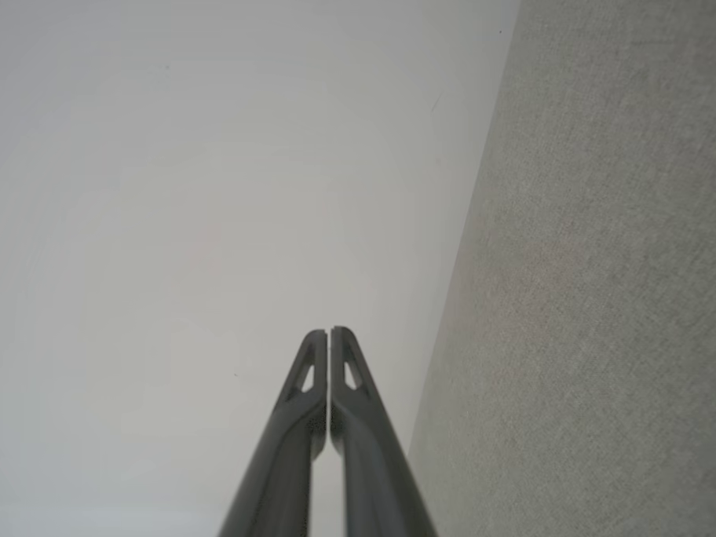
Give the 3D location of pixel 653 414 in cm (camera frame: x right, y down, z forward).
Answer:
(12.4, 6.1, 17.1)

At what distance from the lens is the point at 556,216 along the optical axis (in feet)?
0.798

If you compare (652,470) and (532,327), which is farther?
(532,327)

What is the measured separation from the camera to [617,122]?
196 millimetres

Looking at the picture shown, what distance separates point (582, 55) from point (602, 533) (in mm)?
251

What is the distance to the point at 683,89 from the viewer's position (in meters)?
0.161

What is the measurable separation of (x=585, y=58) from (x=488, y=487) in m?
0.303

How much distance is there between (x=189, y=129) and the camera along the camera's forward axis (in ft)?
1.444

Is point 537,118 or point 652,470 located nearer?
point 652,470

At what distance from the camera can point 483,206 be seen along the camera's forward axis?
35.4cm

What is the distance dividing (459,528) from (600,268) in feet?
0.998

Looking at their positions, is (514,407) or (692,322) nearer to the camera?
(692,322)

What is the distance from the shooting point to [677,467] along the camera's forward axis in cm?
15.8

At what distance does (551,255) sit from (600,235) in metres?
0.043

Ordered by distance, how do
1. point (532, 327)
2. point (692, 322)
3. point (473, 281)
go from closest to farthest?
point (692, 322)
point (532, 327)
point (473, 281)

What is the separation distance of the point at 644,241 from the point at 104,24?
51.1 centimetres

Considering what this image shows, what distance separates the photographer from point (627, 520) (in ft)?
0.590

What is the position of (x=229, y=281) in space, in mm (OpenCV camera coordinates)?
(-180, 18, 529)

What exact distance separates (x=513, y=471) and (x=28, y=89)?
600mm

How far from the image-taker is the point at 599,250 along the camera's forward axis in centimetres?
20.4

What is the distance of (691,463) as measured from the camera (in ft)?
0.503

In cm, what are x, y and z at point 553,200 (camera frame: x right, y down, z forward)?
(11.9, -4.1, 24.8)

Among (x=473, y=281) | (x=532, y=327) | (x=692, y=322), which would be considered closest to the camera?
(x=692, y=322)
